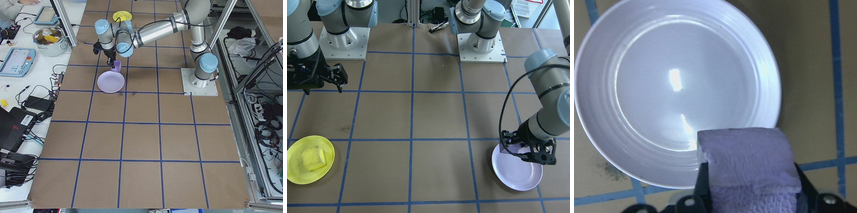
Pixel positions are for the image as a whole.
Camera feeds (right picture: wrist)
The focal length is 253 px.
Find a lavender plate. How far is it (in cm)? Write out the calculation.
Pixel: (677, 85)
Endpoints: (591, 142), (752, 22)
Size in the image = sqrt((752 - 591)**2 + (142 - 22)**2) = 201 px
Actual size ~ 19.4 cm
Distance from the camera = focal length * actual size / size in the image = 253 * 19.4 / 201 = 24.4 cm
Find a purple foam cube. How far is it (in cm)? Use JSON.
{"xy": [747, 170], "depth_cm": 13.6}
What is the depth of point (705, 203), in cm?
11.6
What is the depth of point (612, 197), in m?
0.293
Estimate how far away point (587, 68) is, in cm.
23.9
